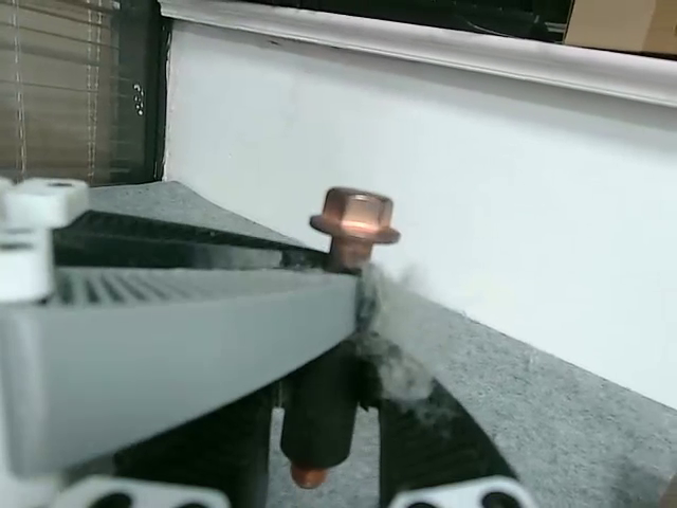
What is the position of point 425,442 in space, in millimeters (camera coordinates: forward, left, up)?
(90, -14, -36)

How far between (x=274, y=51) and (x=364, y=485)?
48.9 centimetres

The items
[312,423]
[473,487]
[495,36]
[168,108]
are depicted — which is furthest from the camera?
[168,108]

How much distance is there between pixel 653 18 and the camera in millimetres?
353

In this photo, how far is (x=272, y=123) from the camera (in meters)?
0.597

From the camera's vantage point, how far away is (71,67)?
59.9cm

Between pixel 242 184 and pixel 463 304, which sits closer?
pixel 463 304

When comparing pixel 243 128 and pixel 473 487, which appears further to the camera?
pixel 243 128

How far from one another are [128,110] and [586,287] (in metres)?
0.616

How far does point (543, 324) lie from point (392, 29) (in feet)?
1.029

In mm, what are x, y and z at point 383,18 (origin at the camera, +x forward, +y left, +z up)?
(471, -32, 232)

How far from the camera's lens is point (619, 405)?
1.292 feet

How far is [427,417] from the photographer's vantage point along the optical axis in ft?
0.320

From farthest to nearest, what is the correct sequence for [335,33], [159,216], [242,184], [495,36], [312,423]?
[242,184], [159,216], [335,33], [495,36], [312,423]

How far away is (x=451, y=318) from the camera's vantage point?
19.15 inches

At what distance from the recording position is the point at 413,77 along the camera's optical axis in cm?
48.2

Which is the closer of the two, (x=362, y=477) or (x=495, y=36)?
(x=362, y=477)

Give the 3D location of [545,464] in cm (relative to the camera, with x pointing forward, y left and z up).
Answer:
(31.7, -12.9, -13.9)

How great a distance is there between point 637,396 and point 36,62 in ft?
2.402

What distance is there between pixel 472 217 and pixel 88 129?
516 millimetres

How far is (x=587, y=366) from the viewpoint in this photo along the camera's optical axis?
1.448ft

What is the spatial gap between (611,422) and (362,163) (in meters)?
0.342

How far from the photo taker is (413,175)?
0.503 m
